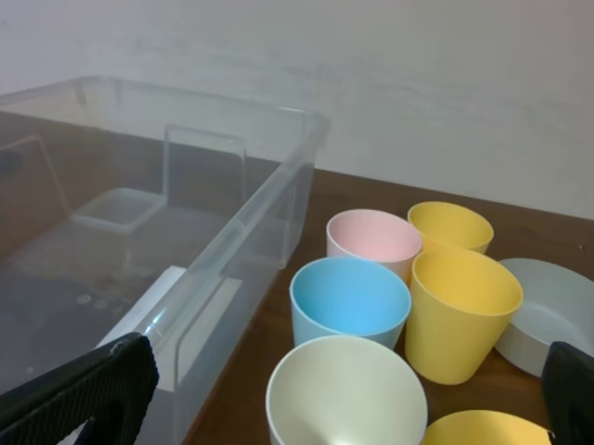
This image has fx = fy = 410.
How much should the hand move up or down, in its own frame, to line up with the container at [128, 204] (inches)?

down by 4in

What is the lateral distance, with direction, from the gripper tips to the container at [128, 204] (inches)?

left by 10in

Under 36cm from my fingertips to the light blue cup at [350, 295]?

yes

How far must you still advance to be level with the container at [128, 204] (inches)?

14in

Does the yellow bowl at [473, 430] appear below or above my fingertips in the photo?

below

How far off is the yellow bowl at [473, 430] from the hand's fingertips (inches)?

7in

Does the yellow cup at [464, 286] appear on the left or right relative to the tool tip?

right

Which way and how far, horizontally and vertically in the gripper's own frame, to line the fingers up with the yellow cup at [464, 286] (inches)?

right by 4in / down by 4in

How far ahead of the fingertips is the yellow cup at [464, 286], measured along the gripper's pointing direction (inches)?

8in

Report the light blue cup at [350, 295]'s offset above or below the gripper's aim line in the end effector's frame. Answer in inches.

down by 4in

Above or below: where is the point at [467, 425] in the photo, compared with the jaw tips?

below

